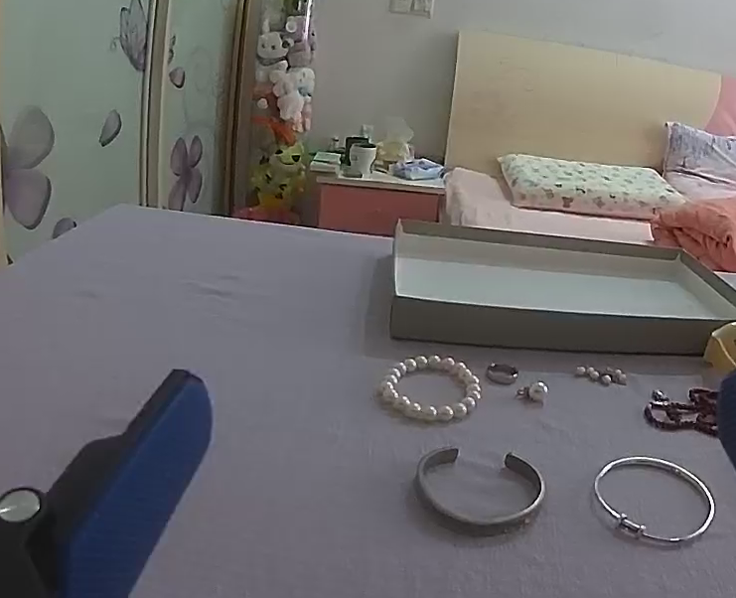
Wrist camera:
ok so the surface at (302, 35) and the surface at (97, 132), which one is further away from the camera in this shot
The surface at (302, 35) sits farther back.
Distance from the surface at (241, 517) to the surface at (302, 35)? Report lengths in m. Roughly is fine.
It's about 2.2 meters.
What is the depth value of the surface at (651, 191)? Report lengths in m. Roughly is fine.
Approximately 2.0 meters.
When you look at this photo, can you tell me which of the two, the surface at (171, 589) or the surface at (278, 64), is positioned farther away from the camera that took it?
The surface at (278, 64), it's more distant.
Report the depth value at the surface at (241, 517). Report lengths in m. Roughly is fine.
It's roughly 0.3 meters from the lens.
